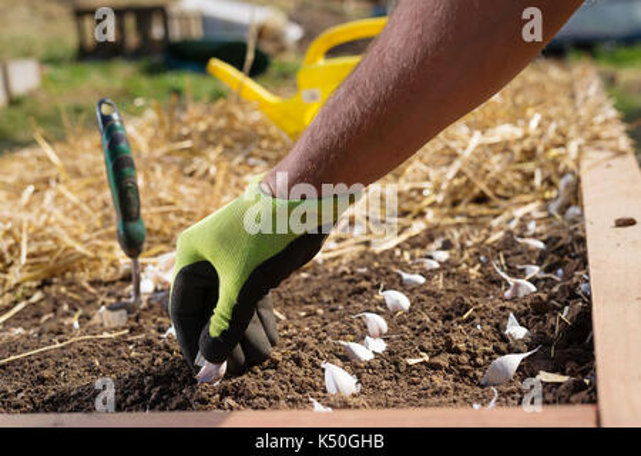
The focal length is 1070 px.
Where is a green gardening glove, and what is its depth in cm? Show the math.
Pixel: (242, 272)
Edges: (184, 355), (294, 200)
Size in the image = √((294 - 184)² + (355 - 200)²) = 190 px
Physical size ≈ 13.3 cm
Distance = focal length · physical size / size in the image = 1070 · 13.3 / 190 = 74.9 cm
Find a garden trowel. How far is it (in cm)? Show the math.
Pixel: (121, 193)
Edges: (107, 99), (136, 309)
Size in the image = √((136 - 107)² + (309 - 99)²) = 212 px
Physical size ≈ 17.4 cm
Distance = focal length · physical size / size in the image = 1070 · 17.4 / 212 = 87.8 cm
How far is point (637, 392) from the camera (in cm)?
66.5
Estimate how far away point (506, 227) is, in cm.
109.4
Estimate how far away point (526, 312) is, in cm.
85.8
